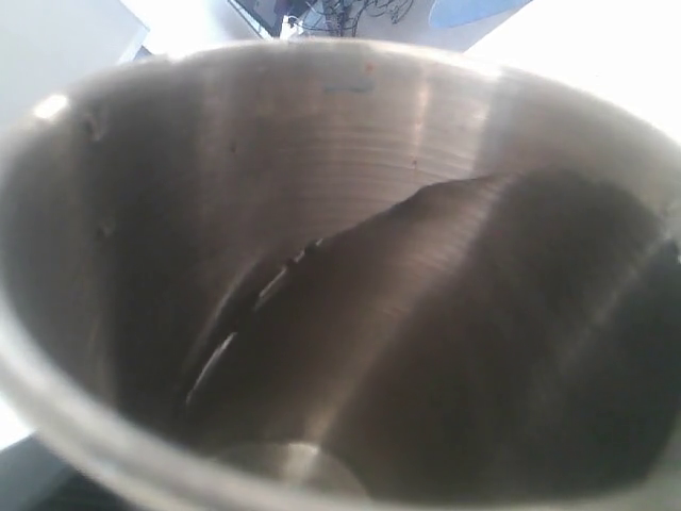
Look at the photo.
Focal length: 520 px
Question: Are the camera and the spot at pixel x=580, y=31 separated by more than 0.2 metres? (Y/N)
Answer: Y.

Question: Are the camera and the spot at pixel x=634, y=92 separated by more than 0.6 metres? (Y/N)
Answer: N.

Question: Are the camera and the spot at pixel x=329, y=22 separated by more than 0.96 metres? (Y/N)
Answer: Y.

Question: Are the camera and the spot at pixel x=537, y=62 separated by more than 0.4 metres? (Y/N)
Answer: Y.

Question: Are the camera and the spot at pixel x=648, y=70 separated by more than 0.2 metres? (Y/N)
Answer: Y.

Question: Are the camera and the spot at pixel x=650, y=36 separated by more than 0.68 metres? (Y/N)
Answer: N.

